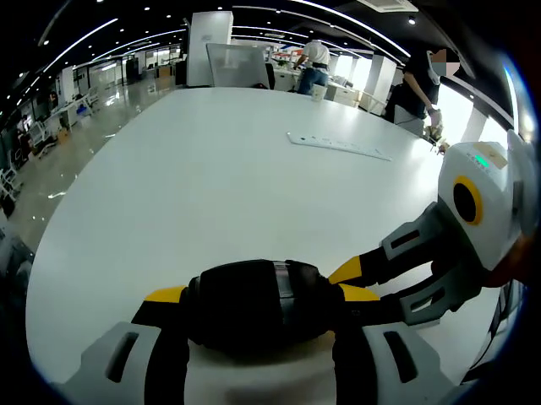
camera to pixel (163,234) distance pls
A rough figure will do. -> Pixel (163,234) sits about 6 in away.
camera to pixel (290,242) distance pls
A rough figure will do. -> Pixel (290,242) sits about 7 in away.
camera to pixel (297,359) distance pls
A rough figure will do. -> Pixel (297,359) sits about 4 in away.
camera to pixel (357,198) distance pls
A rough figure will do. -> Pixel (357,198) sits about 10 in away.
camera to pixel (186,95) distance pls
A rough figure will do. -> Pixel (186,95) sits about 23 in away.
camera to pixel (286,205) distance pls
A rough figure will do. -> Pixel (286,205) sits about 9 in away.
